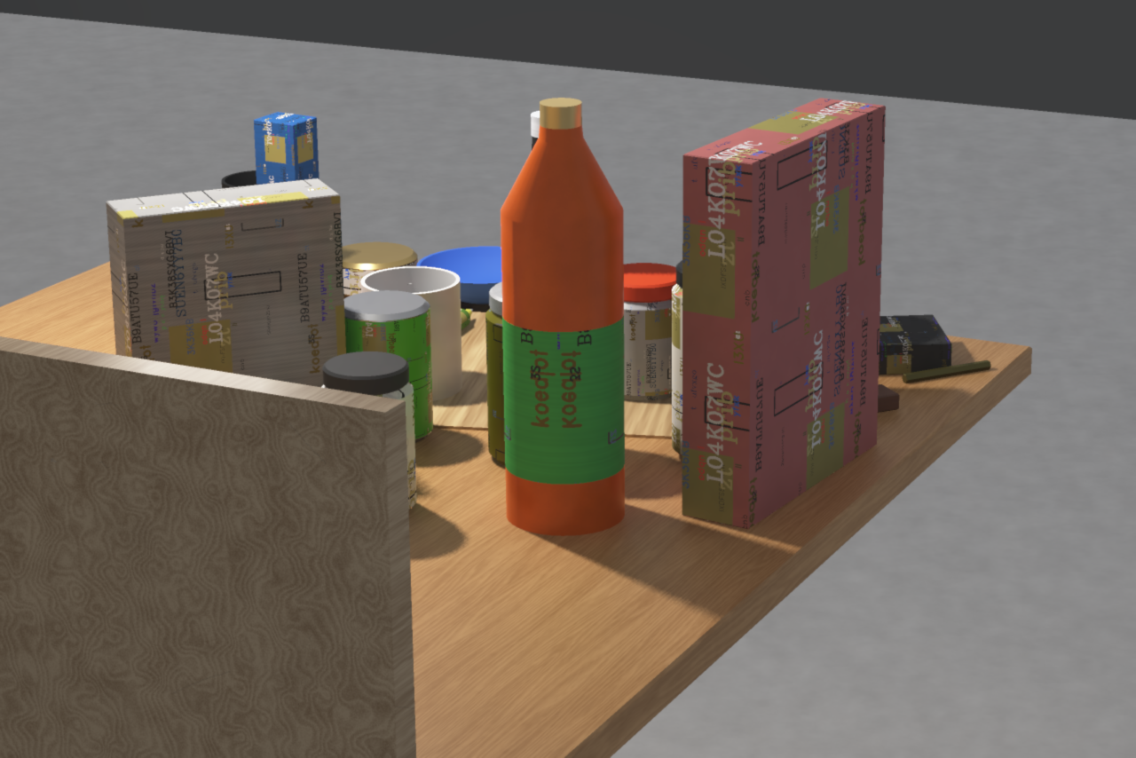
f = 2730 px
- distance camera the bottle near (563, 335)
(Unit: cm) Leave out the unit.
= 193
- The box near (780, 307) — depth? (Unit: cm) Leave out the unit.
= 197
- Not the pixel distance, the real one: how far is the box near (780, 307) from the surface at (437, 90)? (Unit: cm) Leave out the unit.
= 527
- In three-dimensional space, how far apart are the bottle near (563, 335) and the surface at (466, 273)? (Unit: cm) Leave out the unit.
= 67
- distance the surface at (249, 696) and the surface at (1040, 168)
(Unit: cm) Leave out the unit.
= 505
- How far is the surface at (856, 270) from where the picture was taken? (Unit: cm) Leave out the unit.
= 207
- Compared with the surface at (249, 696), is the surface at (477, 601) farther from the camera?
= yep
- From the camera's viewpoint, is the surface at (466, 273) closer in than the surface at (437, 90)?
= yep
